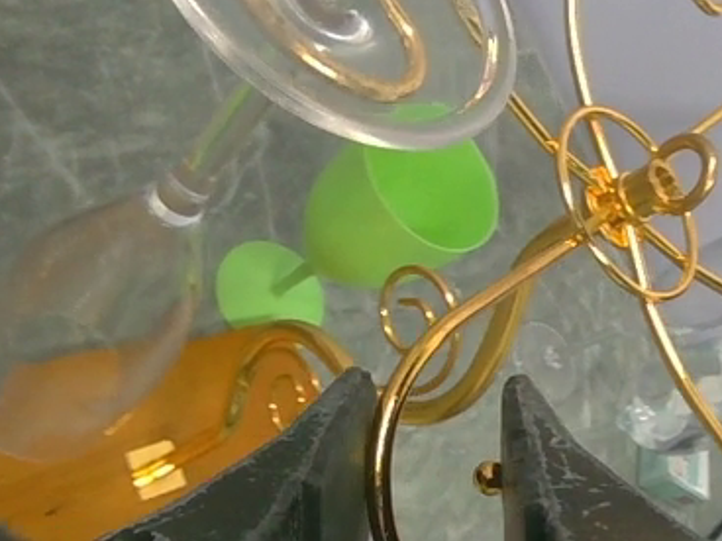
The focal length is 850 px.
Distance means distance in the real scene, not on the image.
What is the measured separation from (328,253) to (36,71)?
20.5 centimetres

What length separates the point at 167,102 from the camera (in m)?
0.559

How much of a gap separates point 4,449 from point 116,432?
0.051 m

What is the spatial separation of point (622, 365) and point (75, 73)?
488 millimetres

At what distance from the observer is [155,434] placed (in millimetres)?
446

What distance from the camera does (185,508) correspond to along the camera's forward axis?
0.089 metres

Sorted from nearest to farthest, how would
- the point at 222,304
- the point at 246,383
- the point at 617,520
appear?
the point at 617,520 → the point at 246,383 → the point at 222,304

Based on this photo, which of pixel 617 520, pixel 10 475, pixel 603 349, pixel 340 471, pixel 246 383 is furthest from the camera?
pixel 603 349

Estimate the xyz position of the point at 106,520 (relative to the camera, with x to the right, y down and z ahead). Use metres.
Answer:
(-0.118, 0.119, 0.417)

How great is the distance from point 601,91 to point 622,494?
83.5cm

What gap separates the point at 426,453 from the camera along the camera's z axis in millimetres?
562

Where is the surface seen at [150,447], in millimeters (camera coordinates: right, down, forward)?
(-104, 90, 442)

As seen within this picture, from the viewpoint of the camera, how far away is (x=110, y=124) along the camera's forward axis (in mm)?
528

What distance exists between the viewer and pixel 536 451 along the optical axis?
0.330ft

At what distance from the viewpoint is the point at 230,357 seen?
491 millimetres

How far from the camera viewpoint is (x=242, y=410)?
0.481m

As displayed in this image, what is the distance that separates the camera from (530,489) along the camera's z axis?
3.53 inches

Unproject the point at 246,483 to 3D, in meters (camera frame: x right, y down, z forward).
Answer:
(-0.012, 0.023, 0.095)

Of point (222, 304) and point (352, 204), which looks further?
point (222, 304)

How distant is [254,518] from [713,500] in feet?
2.431

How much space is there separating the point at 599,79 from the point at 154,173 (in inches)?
20.41

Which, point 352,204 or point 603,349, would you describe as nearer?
point 352,204

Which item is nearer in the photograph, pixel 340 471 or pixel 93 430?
pixel 340 471
